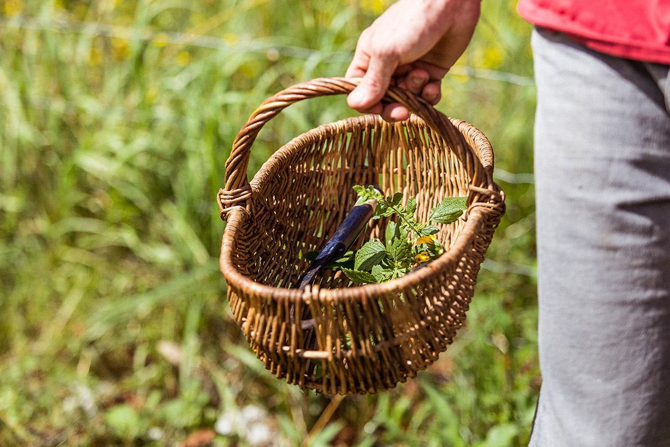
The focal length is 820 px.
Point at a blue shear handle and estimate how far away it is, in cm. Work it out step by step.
Position in the image: (339, 241)
Edges: (298, 288), (375, 199)
Size in pixels = √((375 - 298)² + (288 - 199)²) = 118 px
Real size ≈ 12.7 cm
Distance = focal length · real size / size in pixels = 820 · 12.7 / 118 = 88.3 cm
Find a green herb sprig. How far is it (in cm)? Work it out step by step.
Position in the image: (400, 236)
Edges: (348, 277), (464, 197)
Size in pixels = √((464 - 348)² + (277 - 197)²) = 141 px
Real size ≈ 14.7 cm
Distance = focal length · real size / size in pixels = 820 · 14.7 / 141 = 85.5 cm
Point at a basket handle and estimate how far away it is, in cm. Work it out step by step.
Position in the image: (321, 89)
Edges: (234, 144), (445, 118)
Size in pixels = √((445 - 234)² + (144 - 118)²) = 213 px
Real size ≈ 21.2 cm
Distance = focal length · real size / size in pixels = 820 · 21.2 / 213 = 81.6 cm
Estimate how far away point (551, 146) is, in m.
0.708
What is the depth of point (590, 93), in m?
0.683
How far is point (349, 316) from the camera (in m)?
0.725
